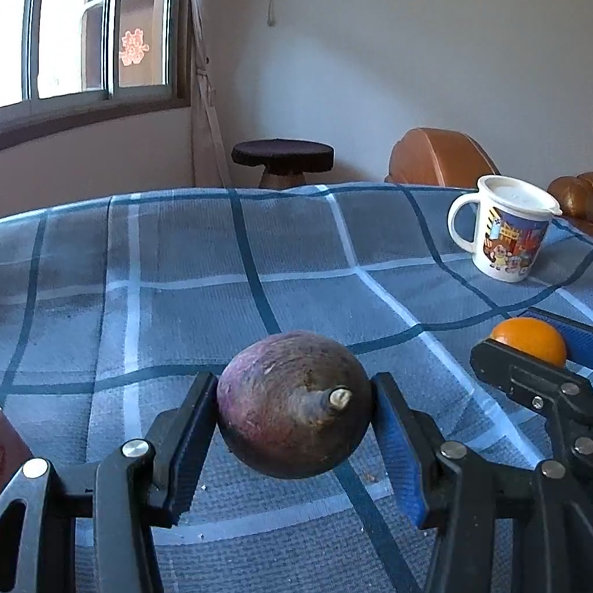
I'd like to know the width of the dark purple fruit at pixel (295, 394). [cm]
4.7
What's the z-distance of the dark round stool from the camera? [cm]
193.8
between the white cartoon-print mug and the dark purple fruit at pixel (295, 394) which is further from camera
white cartoon-print mug
